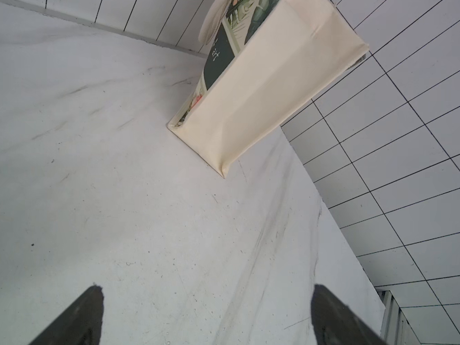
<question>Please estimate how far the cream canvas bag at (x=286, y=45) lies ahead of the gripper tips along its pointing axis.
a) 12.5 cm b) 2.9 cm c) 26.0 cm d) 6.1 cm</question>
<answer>c</answer>
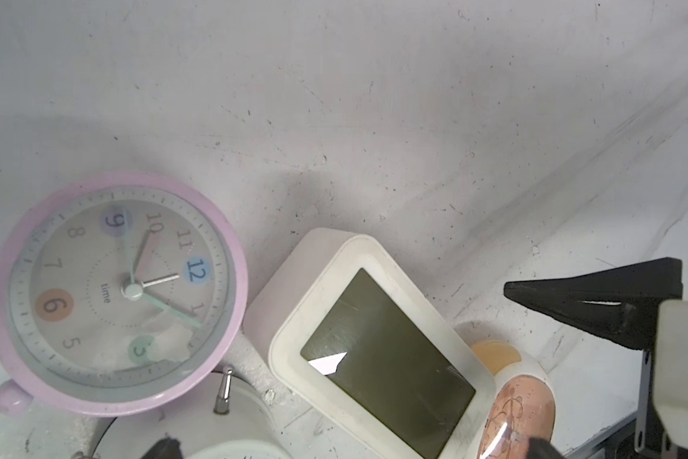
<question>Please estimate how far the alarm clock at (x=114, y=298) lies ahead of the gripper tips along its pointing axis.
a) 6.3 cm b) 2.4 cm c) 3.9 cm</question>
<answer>a</answer>
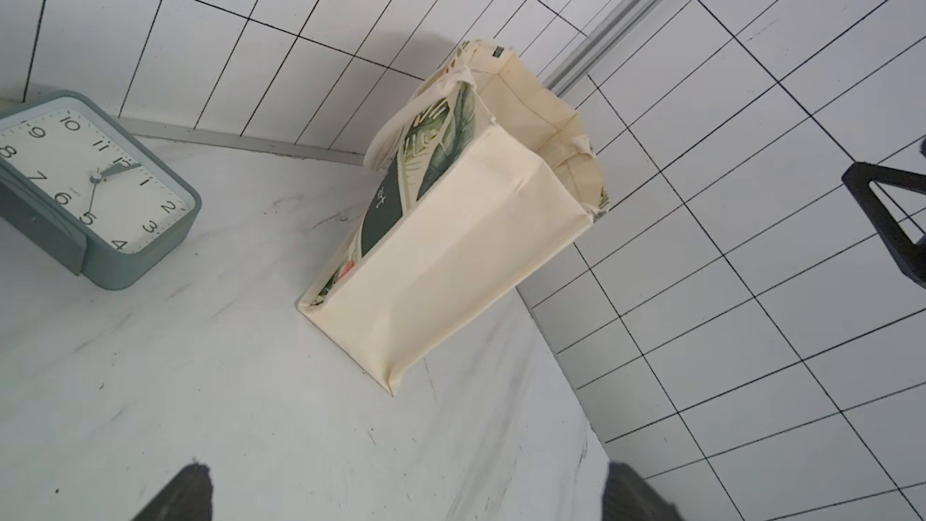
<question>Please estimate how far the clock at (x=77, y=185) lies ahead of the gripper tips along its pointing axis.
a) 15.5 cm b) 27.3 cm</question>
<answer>b</answer>
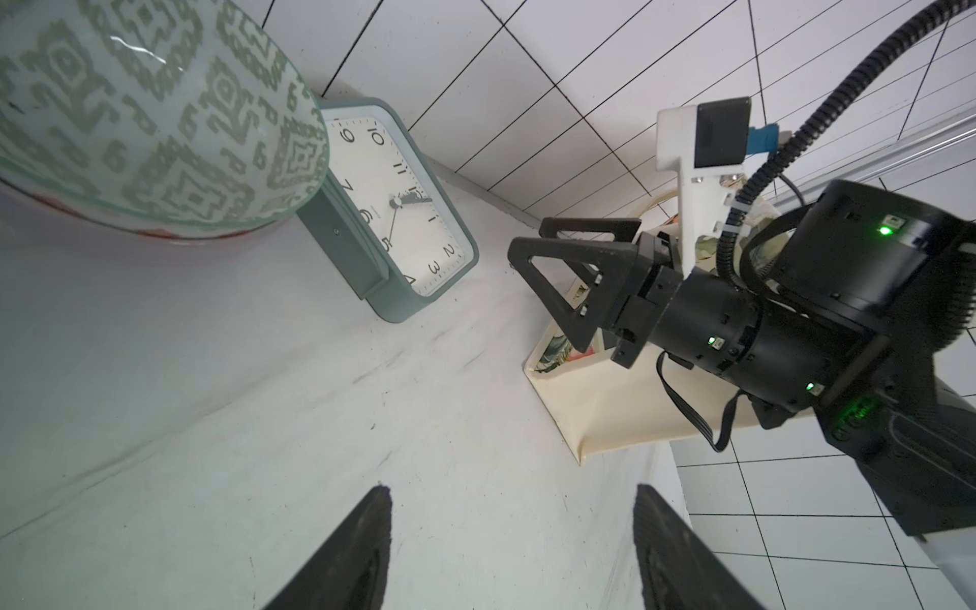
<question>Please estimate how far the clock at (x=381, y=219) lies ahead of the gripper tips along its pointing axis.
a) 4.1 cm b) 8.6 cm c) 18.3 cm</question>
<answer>c</answer>
